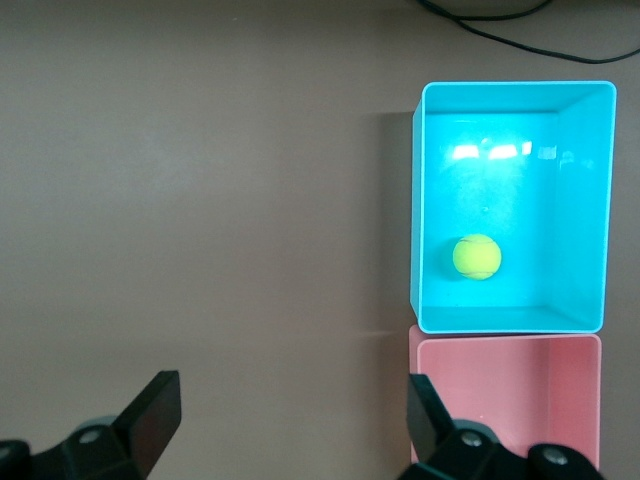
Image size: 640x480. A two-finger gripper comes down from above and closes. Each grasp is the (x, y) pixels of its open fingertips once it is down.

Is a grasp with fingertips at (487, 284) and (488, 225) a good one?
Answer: Yes

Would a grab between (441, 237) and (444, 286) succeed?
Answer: No

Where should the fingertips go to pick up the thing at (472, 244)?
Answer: [[464, 283], [483, 228]]

